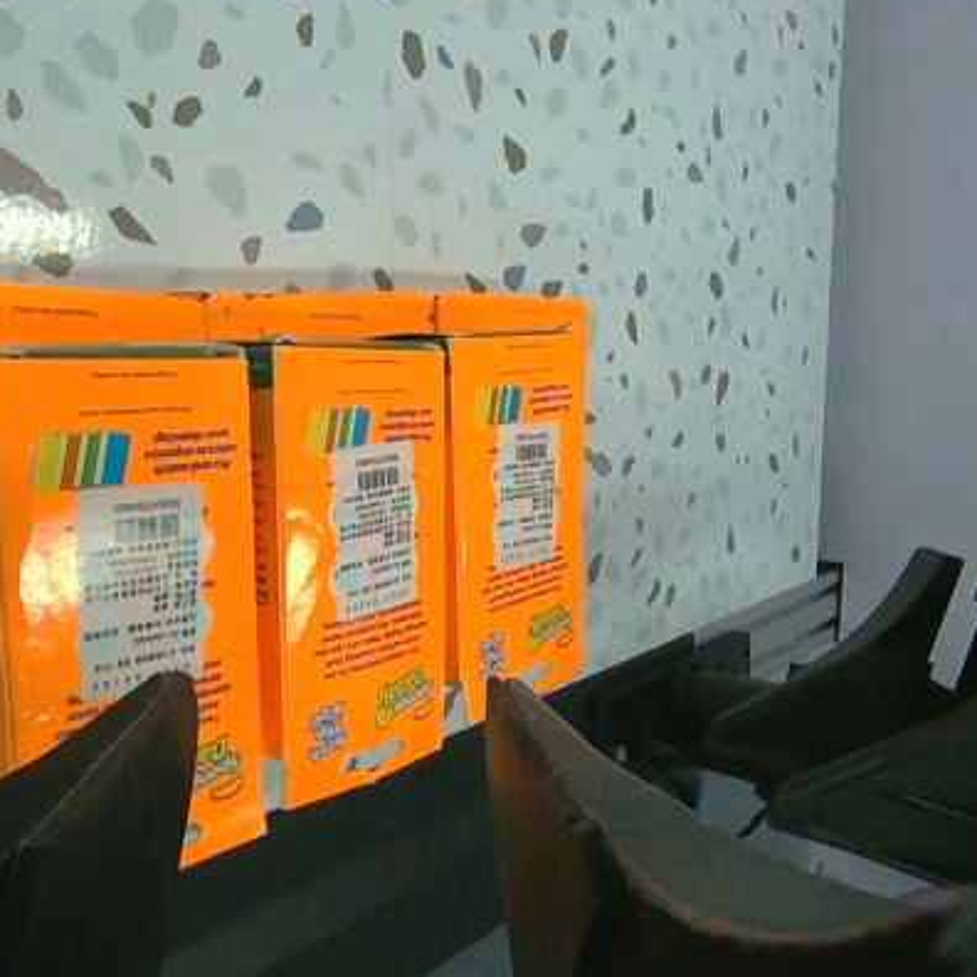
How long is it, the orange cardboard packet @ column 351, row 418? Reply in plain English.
Maybe 13.0 cm.
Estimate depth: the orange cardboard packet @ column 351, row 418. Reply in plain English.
It's roughly 27.1 cm from the lens.
